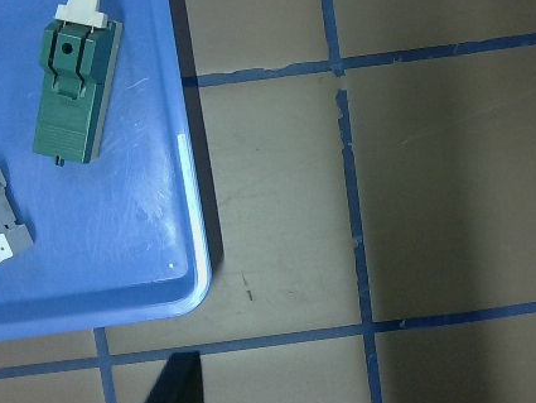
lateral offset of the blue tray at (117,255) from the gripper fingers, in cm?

left 20.1

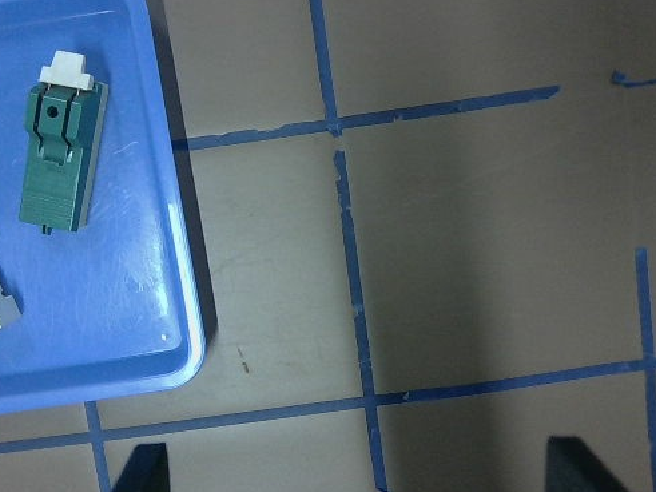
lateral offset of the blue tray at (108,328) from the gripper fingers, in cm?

left 17.9

